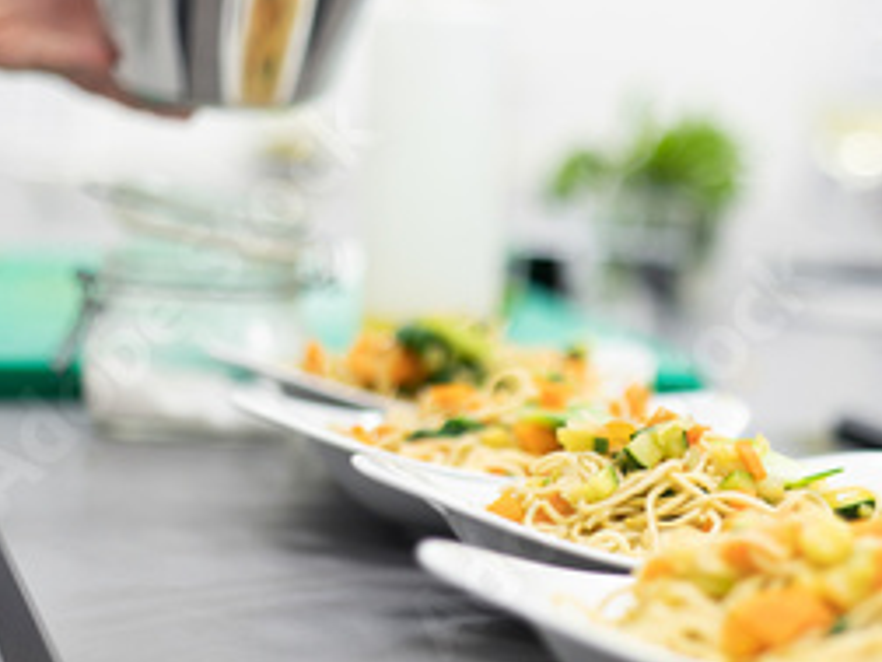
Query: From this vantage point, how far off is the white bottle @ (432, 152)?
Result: 5.2 feet
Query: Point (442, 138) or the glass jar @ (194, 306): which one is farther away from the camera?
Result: Point (442, 138)
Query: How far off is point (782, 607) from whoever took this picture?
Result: 3.2 feet
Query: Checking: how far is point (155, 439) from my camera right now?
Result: 4.4 feet
